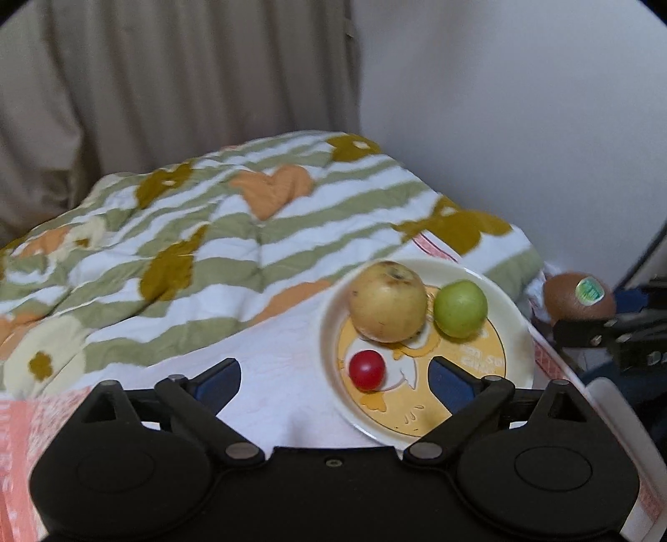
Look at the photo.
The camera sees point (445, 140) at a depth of 84.8 centimetres.
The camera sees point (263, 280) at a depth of 60.4 centimetres.
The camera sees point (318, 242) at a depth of 67.5 centimetres.
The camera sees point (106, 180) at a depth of 88.1 centimetres.
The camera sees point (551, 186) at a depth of 59.4 centimetres.
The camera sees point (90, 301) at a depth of 54.3 centimetres.
